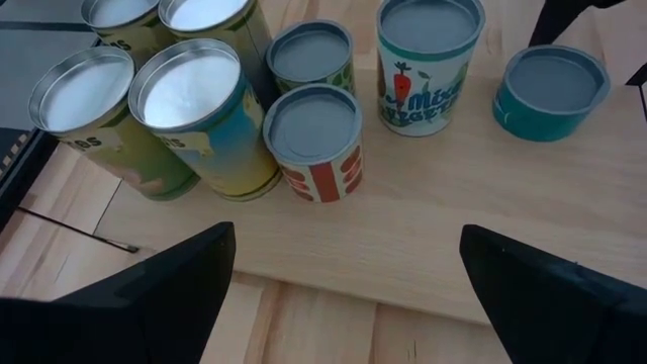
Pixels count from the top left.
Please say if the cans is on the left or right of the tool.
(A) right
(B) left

B

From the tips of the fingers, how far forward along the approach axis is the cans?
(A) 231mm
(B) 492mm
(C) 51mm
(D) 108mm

D

